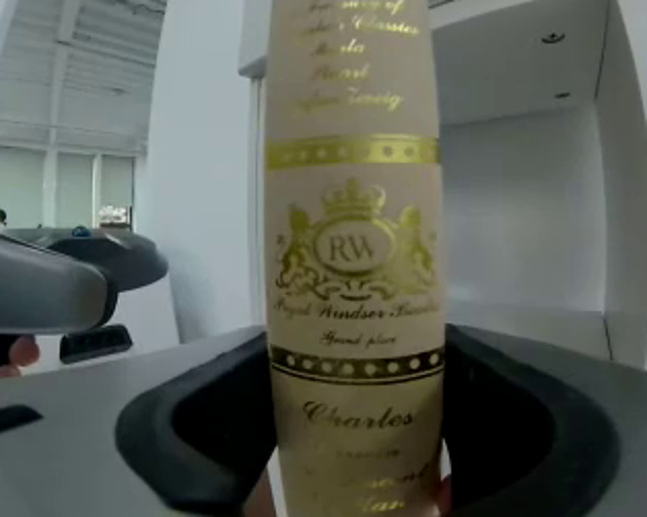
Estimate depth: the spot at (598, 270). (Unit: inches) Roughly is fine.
10
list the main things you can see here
a book, dark gripper jaws, some fingers, white walls, windows
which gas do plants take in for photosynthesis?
carbon dioxide
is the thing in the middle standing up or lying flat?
it's upright, with its spine facing the camera.
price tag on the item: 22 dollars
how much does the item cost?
22 dollars
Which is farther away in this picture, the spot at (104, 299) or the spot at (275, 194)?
spot at (104, 299)
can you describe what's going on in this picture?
a cream book with gold lettering and a gold crest is seen spine-on between two dark gripper jaws. behind it is a bright white room with a shelf-like recess on the right and windows on the left. a few fingertips show near the bottom and at the left edge.
